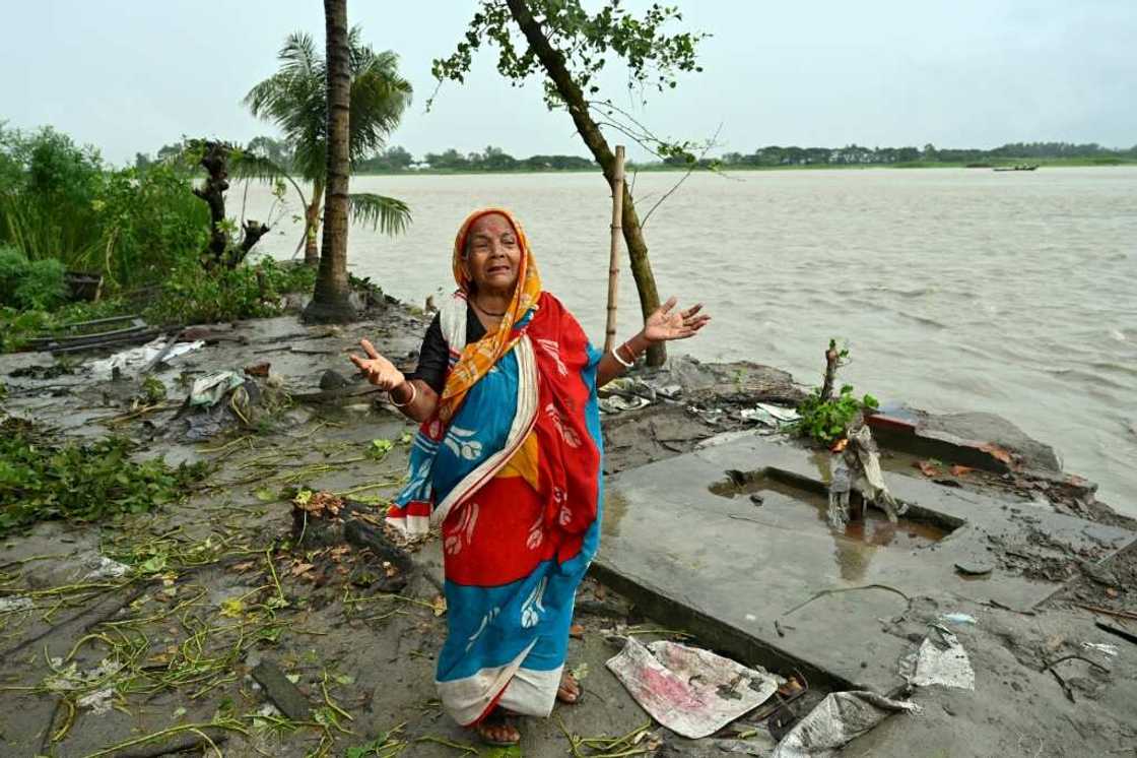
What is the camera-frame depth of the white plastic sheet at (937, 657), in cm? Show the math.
Edges: (899, 671), (974, 671)
Actual size parallel to the image plane: about 29.5 cm
Apparent size = 974 - 899 = 75 px
Focal length: about 810 px
Distance from the camera = focal length * actual size / apparent size = 810 * 29.5 / 75 = 318.6 cm
